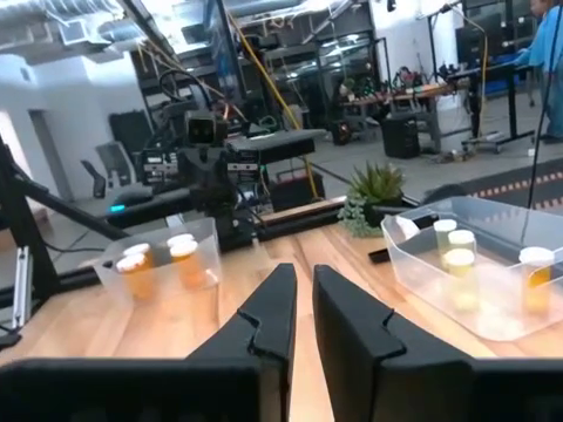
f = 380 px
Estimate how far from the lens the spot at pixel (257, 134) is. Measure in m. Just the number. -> 1.59
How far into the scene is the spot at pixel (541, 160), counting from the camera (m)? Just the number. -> 3.89
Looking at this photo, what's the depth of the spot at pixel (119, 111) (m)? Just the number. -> 4.69
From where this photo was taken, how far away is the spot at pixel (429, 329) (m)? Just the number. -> 0.40
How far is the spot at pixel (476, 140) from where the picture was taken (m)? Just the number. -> 4.78
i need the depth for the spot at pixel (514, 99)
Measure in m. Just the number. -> 4.69
